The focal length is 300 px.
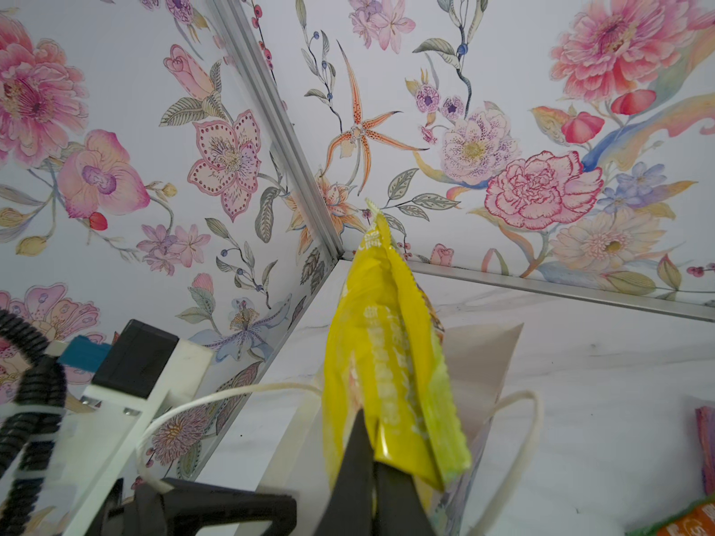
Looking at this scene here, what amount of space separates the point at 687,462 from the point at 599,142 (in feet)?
1.180

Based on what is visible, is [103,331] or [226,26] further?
[226,26]

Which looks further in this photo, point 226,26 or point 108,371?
point 226,26

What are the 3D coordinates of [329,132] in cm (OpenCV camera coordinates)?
(-5.1, -23.8, 55.3)

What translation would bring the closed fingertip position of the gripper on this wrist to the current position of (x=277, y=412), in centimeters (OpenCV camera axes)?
(-13.7, 18.0, 42.4)

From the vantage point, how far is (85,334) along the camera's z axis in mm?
400

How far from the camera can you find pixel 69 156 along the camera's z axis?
0.357 m

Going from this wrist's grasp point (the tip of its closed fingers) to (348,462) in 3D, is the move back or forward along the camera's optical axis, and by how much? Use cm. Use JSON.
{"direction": "back", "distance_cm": 2.4}

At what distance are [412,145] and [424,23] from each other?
16.0cm

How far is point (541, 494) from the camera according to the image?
0.347m

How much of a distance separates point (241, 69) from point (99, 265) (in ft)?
1.166

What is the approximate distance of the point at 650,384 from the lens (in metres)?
0.377

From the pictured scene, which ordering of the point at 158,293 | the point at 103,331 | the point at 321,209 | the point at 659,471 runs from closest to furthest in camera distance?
the point at 659,471, the point at 103,331, the point at 158,293, the point at 321,209

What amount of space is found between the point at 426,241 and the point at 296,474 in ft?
1.612

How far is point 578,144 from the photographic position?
0.385 m

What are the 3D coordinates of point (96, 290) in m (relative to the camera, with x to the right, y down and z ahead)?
(-0.332, 0.026, 0.400)

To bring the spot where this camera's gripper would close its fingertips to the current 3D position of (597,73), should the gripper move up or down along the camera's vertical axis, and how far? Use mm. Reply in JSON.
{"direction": "up", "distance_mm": 259}

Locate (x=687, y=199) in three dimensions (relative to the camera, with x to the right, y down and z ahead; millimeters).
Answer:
(433, -84, 368)

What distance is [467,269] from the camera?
2.034 ft

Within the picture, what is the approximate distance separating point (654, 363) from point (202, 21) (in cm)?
78.9

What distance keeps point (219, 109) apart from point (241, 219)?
173mm

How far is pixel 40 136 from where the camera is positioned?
1.100 feet

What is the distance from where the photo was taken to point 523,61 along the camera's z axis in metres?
0.350

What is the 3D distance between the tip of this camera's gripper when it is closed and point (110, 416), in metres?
0.137

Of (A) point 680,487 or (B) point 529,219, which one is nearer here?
(A) point 680,487

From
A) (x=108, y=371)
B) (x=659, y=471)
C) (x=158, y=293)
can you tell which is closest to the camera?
(x=108, y=371)

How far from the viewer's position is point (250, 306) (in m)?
0.607
